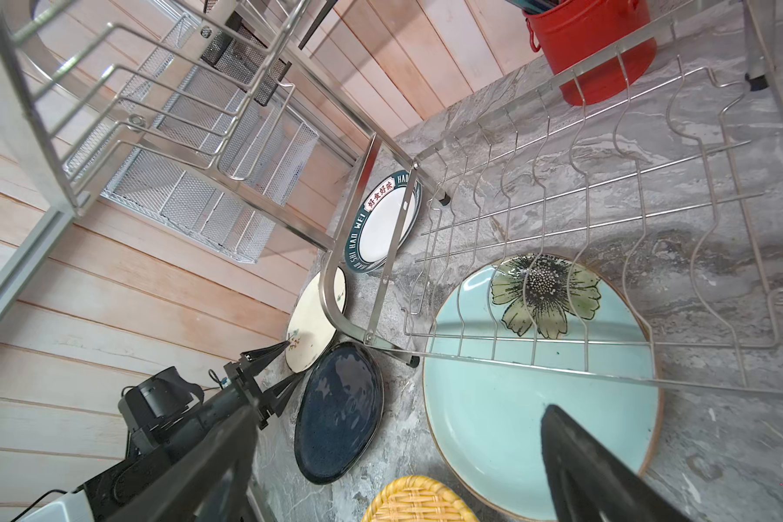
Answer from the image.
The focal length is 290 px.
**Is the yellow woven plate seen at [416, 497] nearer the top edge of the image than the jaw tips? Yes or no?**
no

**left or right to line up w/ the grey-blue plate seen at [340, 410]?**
left

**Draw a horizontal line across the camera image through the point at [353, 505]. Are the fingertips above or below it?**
above

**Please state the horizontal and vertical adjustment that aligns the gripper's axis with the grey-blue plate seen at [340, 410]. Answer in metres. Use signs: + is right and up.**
-0.075, -0.272

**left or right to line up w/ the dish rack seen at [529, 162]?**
right

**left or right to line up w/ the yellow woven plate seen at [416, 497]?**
right

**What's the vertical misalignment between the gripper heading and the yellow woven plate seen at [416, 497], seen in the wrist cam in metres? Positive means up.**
-0.215

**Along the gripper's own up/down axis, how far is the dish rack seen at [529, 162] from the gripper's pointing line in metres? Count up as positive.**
0.022

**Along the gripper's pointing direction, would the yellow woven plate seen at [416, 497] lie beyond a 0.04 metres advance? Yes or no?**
yes

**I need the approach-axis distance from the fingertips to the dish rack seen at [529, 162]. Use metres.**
0.313

